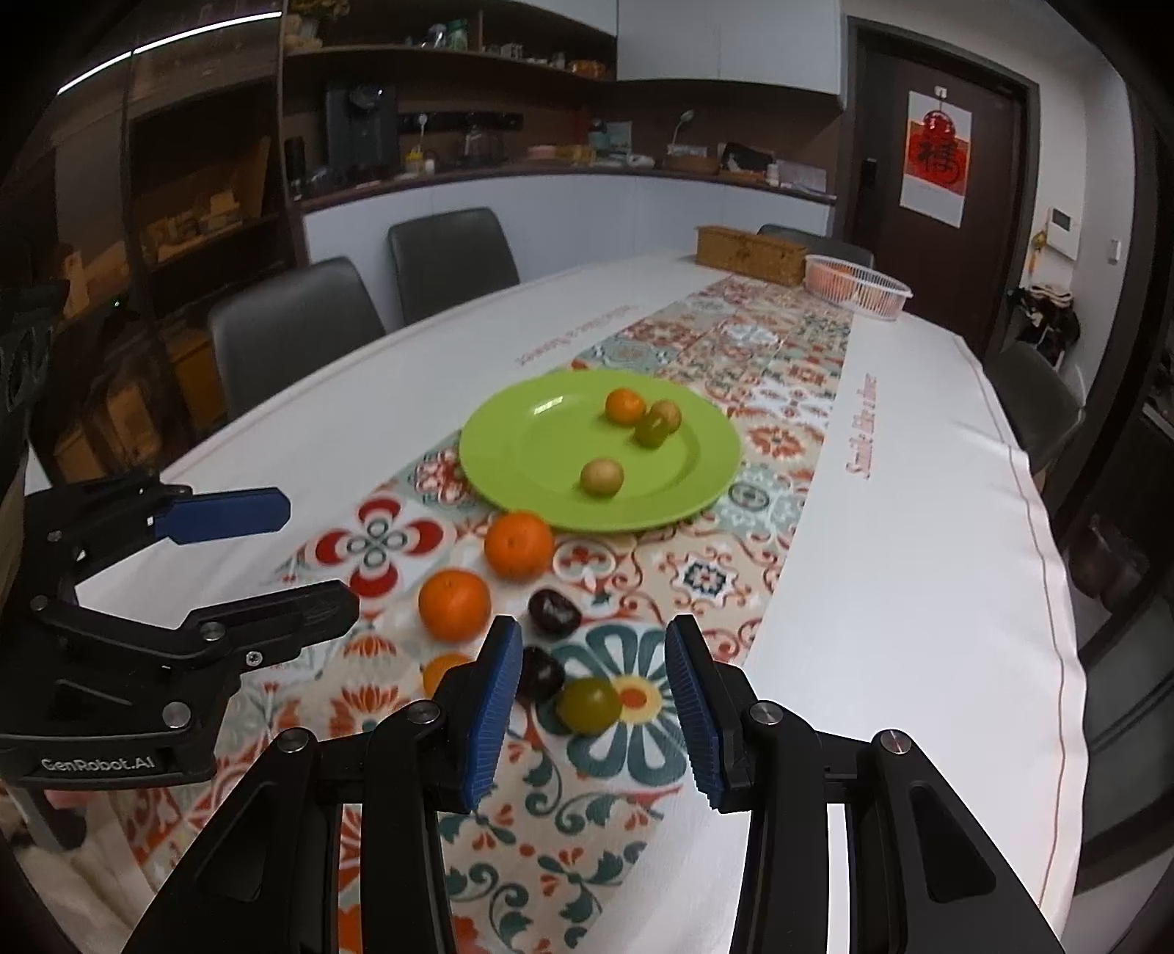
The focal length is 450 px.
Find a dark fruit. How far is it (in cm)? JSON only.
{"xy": [552, 610], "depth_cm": 22.2}
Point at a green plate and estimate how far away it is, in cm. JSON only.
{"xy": [527, 442], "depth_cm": 36.3}
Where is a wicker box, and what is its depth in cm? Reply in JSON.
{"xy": [760, 256], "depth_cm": 85.5}
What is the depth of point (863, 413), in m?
0.43
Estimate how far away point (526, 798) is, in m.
0.17
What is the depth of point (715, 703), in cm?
8.3
